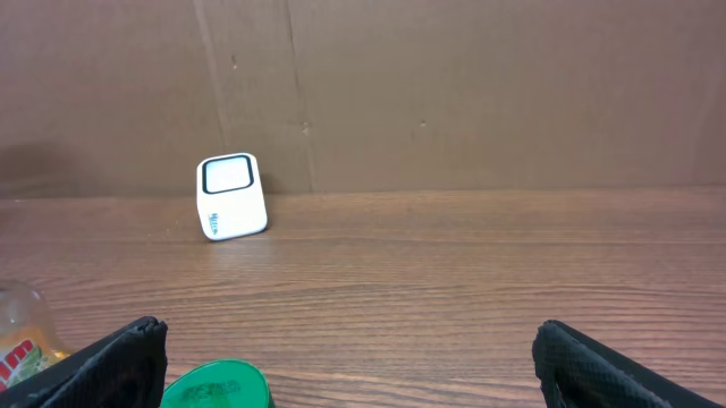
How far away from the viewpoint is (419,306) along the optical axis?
1.222ft

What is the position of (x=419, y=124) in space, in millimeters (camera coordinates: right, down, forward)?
(93, -124, 579)

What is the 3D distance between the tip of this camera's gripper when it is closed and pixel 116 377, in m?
0.05

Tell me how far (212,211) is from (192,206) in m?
0.16

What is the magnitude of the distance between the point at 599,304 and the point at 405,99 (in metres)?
0.37

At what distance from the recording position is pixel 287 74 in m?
0.57

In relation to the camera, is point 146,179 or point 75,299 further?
point 146,179

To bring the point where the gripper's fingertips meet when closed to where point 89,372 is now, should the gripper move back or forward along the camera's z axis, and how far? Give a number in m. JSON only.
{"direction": "back", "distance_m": 0.027}

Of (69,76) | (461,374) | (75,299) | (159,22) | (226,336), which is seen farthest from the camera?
(69,76)

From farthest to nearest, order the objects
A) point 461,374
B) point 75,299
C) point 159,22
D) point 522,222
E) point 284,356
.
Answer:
point 159,22
point 522,222
point 75,299
point 284,356
point 461,374

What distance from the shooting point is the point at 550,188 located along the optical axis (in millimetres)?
594

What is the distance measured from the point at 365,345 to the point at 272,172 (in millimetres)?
401

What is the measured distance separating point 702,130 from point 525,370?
0.49 meters

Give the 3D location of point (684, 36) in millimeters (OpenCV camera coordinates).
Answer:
(427, -218, 480)

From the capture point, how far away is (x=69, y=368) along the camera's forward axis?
0.07 metres

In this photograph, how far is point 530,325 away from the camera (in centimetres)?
33.8

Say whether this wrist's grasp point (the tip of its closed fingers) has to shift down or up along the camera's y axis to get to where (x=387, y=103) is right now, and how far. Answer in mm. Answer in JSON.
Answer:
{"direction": "up", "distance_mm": 189}

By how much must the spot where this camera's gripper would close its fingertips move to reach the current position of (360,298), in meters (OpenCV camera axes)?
(0.000, 0.067, 0.297)

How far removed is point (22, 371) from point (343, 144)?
47.1 centimetres

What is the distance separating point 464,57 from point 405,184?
0.22 metres

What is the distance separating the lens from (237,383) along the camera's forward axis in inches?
8.15

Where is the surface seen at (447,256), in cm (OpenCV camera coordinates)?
(10.7, 6.6, 44.8)

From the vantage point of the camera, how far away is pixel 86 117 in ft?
2.17

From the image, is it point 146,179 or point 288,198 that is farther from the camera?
point 146,179

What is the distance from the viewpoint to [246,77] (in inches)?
23.08

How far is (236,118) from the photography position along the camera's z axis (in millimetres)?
618
